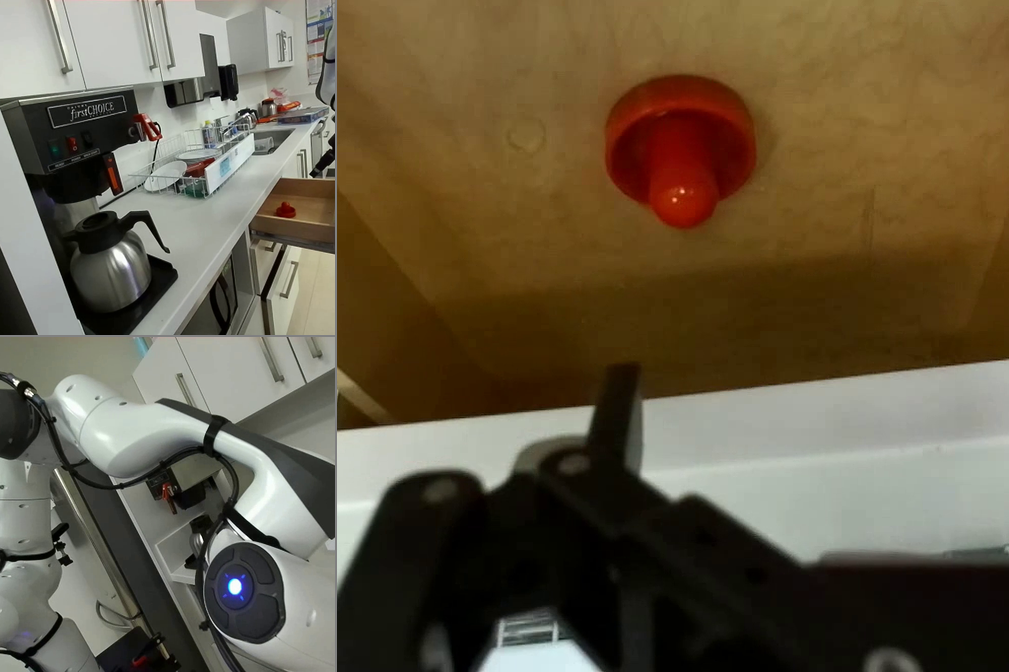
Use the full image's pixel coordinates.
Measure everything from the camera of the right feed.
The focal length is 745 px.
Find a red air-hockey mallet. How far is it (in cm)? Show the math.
Pixel: (681, 150)
Edges: (627, 196), (733, 90)
Size in pixels = √((733 - 627)² + (196 - 90)²) = 150 px
True size ≈ 7.5 cm
Distance from the camera = focal length · true size / size in pixels = 745 · 7.5 / 150 = 37.2 cm
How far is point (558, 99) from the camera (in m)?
0.355
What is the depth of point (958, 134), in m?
0.389
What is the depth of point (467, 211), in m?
0.417
